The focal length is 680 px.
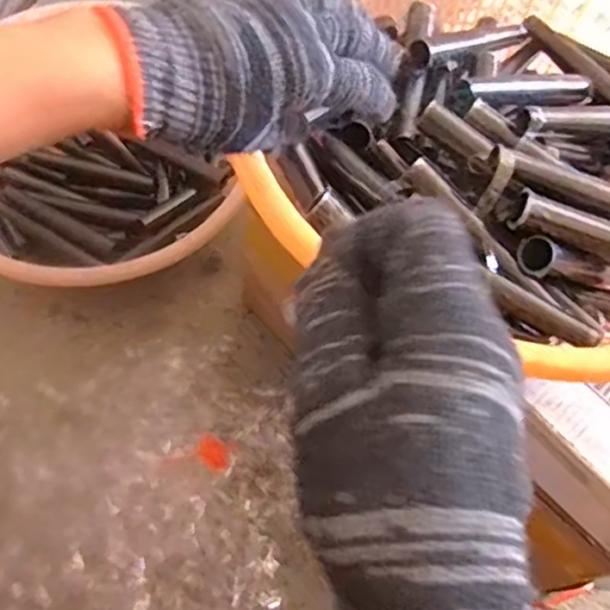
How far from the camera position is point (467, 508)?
173 millimetres

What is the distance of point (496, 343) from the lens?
0.635 feet

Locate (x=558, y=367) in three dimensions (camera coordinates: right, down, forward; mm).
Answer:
(135, 33, 368)

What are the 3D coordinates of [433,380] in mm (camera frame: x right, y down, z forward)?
(34, 20, 180)

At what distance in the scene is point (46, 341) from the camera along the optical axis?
0.78 m

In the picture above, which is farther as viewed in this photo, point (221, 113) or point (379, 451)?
point (221, 113)

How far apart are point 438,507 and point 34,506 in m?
0.62

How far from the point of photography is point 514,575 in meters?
0.18

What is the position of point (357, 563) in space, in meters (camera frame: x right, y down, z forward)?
(0.013, 0.065, 0.170)

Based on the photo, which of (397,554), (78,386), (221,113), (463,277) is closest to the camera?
(397,554)

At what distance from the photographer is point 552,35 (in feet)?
1.95

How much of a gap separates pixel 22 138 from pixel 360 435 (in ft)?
0.61

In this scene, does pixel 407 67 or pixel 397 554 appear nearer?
pixel 397 554

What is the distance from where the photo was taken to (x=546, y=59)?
24.41 inches

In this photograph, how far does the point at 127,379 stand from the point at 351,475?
0.60m

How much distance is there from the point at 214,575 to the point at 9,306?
39.6cm

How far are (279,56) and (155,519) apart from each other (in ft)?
1.62

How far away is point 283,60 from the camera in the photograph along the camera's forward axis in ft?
1.00

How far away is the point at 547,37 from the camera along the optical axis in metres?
0.60

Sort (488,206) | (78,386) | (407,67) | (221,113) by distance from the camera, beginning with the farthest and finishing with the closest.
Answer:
(78,386)
(407,67)
(488,206)
(221,113)

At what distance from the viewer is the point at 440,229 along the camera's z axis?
0.21m

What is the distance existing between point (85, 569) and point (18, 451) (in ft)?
0.53
